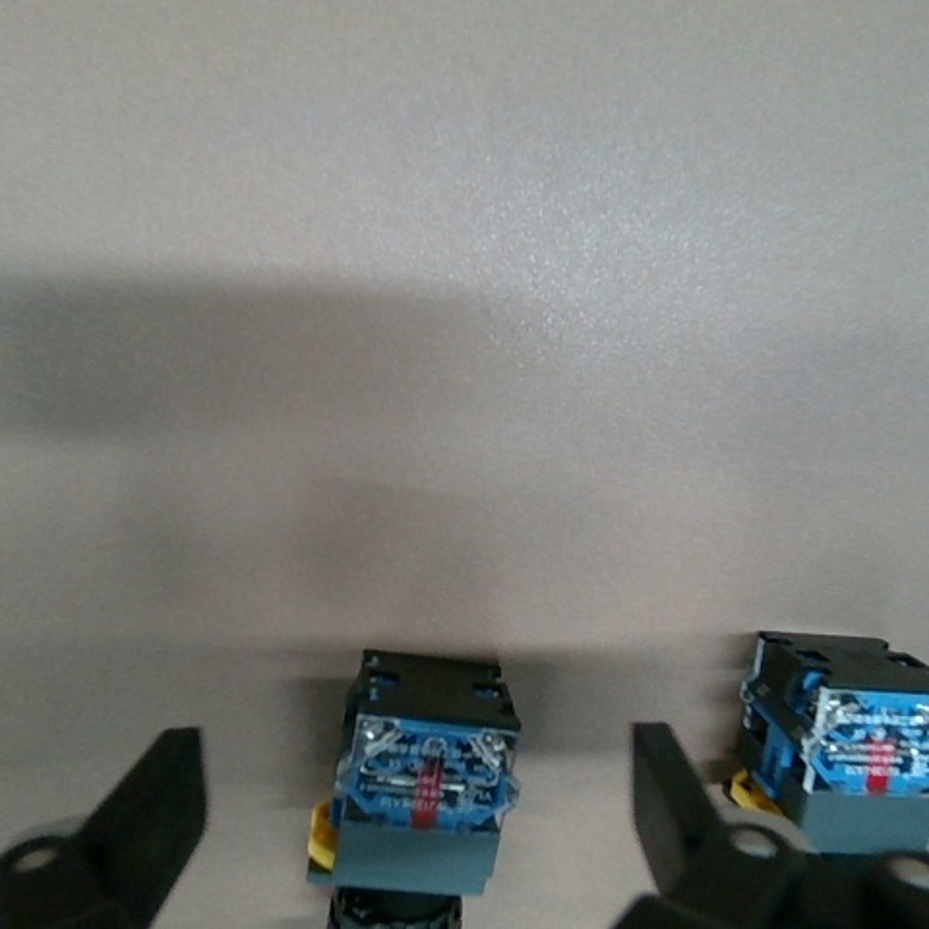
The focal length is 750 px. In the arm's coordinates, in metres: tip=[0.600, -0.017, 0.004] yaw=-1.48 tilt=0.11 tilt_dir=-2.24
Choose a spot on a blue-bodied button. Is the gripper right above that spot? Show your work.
Blue-bodied button: at (424, 773)
Where the gripper would land: (417, 740)
Gap right in the picture ≈ 0.001 m
Gap up in the picture ≈ 0.005 m (measured parallel to the ground, though from here the point appears below the landing spot)
Picture right, in the arm's axes = (cos(yaw), sin(yaw)) = (cos(-1.48), sin(-1.48)) = (0.091, -0.996)
Picture up, in the arm's axes = (-sin(yaw), cos(yaw)) = (0.996, 0.091)
Move = gap right × picture right + gap up × picture up = 0.001 × (0.091, -0.996) + 0.005 × (0.996, 0.091) = (0.005, -0.001) m
New position = tip + move = (0.600, -0.017) + (0.005, -0.001) = (0.605, -0.018) m
Length of the move = √(0.005² + (-0.001)²) = 0.005 m
Lined up (within 0.02 m)? 0.005 < 0.02, so yes
